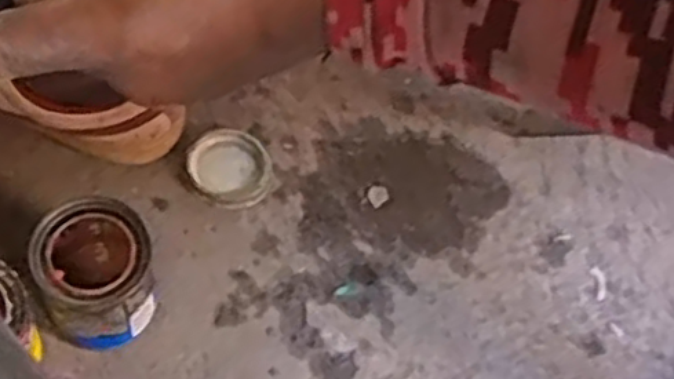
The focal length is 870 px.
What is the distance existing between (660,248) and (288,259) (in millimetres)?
266

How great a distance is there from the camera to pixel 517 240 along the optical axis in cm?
65.2

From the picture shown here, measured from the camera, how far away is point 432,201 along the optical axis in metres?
0.650

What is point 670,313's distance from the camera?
2.105ft

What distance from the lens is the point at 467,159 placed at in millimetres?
673

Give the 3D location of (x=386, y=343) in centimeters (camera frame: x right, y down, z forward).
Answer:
(3.0, 10.2, 58.6)

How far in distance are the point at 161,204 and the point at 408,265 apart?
0.177 metres

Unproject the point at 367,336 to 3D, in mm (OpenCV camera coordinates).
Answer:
(18, 98, 587)

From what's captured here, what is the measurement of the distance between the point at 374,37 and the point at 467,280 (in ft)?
1.180

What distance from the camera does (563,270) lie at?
646 mm

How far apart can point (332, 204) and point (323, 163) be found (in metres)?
0.034

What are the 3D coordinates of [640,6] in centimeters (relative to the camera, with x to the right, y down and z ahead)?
(7.9, -4.9, 25.2)

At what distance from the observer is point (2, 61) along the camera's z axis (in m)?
0.274

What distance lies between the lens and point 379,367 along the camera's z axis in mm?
576

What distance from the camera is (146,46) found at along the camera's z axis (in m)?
0.275

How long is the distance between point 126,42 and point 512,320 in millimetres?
409

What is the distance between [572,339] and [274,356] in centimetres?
20.1

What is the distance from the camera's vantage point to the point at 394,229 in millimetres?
632
